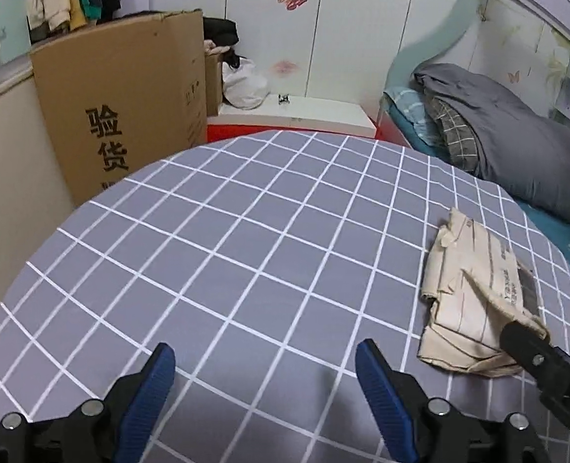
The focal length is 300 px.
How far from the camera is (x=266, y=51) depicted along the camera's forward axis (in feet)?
3.974

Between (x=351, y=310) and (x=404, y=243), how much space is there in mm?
80

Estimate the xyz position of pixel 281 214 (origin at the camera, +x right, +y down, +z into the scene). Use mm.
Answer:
(-2, -12, 225)

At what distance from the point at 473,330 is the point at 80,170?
1.031 m

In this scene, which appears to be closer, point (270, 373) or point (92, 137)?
point (270, 373)

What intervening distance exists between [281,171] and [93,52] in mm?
677

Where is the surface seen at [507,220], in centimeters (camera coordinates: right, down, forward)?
(24.7, -2.1, 27.0)

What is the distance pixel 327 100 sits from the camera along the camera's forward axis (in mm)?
1354

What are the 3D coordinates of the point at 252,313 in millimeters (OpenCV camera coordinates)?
(-18, 45, 162)

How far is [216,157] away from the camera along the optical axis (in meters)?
0.277

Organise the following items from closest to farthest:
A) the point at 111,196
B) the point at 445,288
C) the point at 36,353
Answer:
the point at 36,353 → the point at 445,288 → the point at 111,196

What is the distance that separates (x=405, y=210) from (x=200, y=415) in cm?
22.1

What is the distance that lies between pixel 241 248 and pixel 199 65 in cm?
86.3

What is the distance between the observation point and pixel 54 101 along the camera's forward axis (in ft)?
2.026

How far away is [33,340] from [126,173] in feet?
2.653

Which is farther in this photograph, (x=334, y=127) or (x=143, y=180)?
(x=334, y=127)

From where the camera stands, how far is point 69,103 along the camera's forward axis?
0.633 m

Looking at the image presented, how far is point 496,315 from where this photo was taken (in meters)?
0.155

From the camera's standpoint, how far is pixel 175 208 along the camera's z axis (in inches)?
8.65

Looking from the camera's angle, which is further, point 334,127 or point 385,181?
point 334,127

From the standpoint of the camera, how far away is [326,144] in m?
0.316

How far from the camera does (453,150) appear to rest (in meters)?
0.868

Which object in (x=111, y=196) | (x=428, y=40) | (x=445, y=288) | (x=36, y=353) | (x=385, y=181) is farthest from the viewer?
(x=428, y=40)
